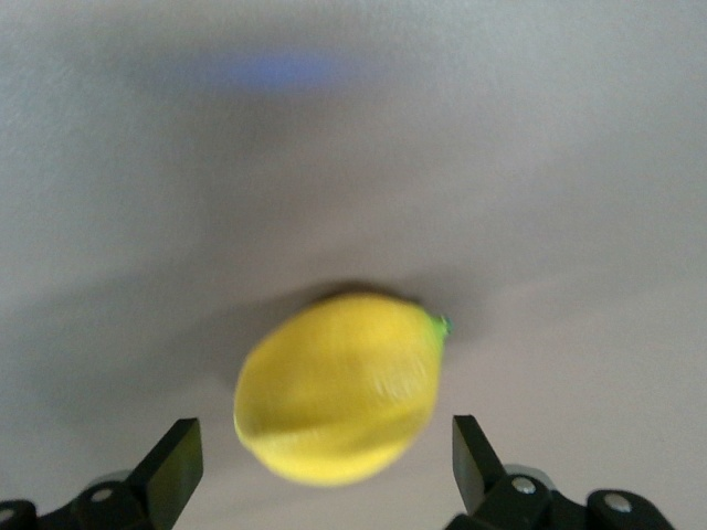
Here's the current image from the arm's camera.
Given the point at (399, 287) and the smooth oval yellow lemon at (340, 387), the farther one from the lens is the point at (399, 287).
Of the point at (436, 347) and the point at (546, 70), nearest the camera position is the point at (546, 70).
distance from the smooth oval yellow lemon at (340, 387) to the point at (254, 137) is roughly 3 inches
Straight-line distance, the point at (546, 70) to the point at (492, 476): 5 inches.
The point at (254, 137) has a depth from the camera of 6 inches.
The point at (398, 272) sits 7 inches from the camera.
